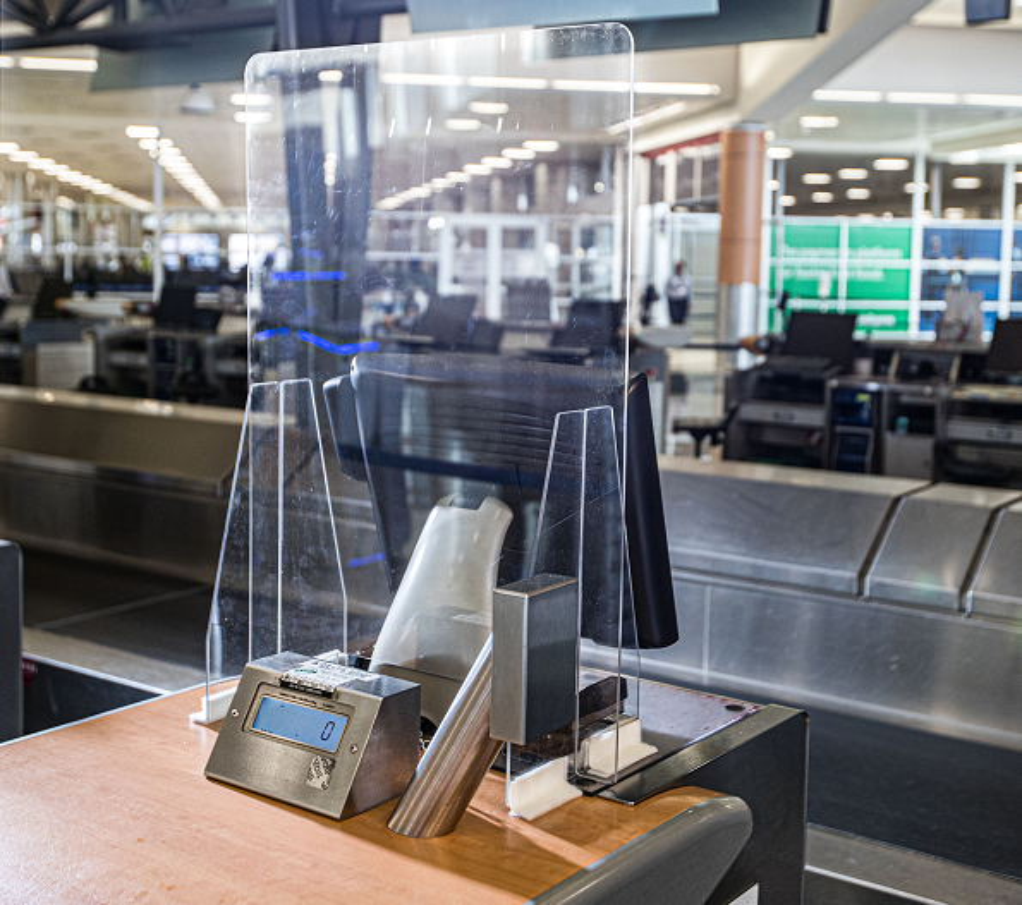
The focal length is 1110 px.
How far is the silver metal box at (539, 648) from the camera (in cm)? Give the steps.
Edges: (534, 576), (532, 741)
Physical size: about 15.0 cm
Apparent size = sqrt((534 - 532)^2 + (741 - 576)^2) = 165 px
Depth = focal length * physical size / apparent size = 1110 * 15.0 / 165 = 100.9 cm
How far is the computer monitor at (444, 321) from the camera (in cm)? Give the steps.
Edges: (413, 326), (468, 326)
Physical size: about 18.1 cm
Apparent size = 468 - 413 = 55 px
Depth = focal length * physical size / apparent size = 1110 * 18.1 / 55 = 365.3 cm
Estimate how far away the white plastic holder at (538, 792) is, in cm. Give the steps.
Edges: (510, 813), (577, 787)
Physical size: about 7.3 cm
Apparent size = sqrt((577 - 510)^2 + (813 - 787)^2) = 72 px
Depth = focal length * physical size / apparent size = 1110 * 7.3 / 72 = 112.5 cm
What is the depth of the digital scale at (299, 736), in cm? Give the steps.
Edges: (231, 699), (419, 761)
Physical size: about 20.1 cm
Apparent size = sqrt((419 - 231)^2 + (761 - 699)^2) = 198 px
Depth = focal length * physical size / apparent size = 1110 * 20.1 / 198 = 112.7 cm
